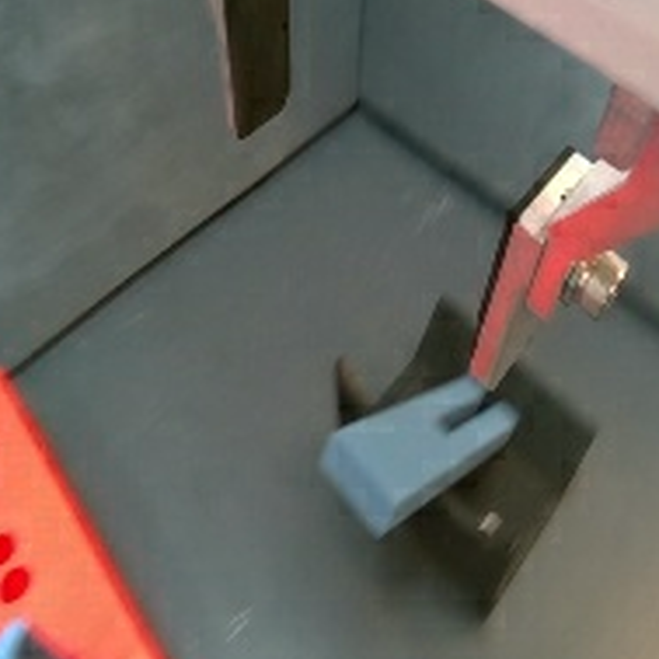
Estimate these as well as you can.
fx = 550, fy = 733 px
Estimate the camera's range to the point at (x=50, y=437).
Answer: 38.7 cm
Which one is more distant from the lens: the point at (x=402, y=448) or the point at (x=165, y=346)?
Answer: the point at (x=165, y=346)
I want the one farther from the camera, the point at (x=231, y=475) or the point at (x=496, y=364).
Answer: the point at (x=231, y=475)
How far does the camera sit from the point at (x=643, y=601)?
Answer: 31.4 cm
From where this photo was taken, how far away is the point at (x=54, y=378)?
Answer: 41.4 cm
